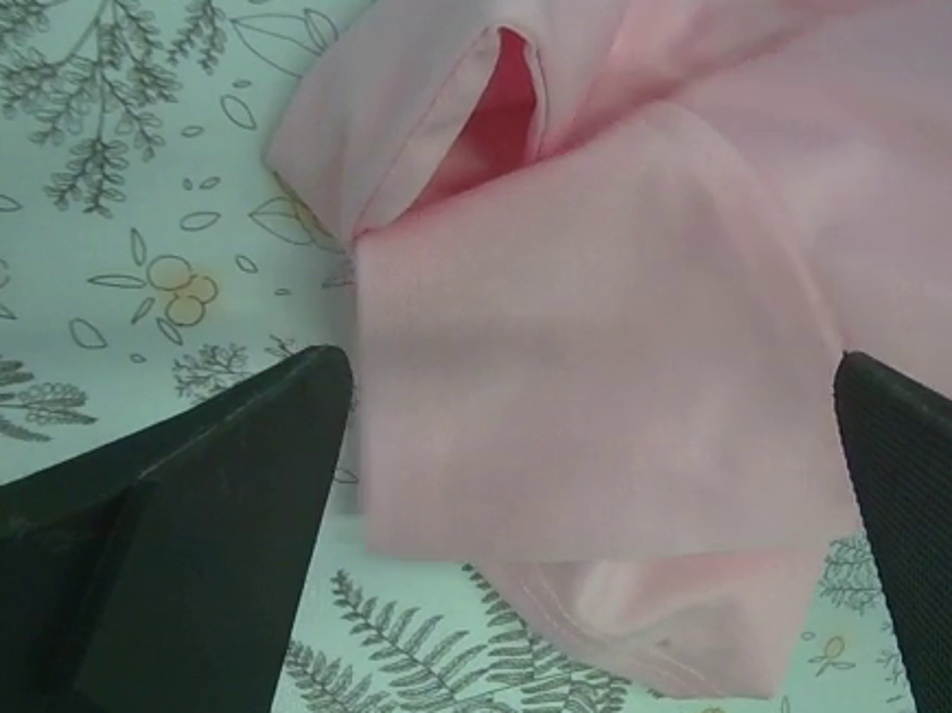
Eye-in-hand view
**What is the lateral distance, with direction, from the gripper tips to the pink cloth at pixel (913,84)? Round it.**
Something like 9 cm to the right.

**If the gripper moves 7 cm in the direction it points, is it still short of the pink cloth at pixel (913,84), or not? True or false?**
True.

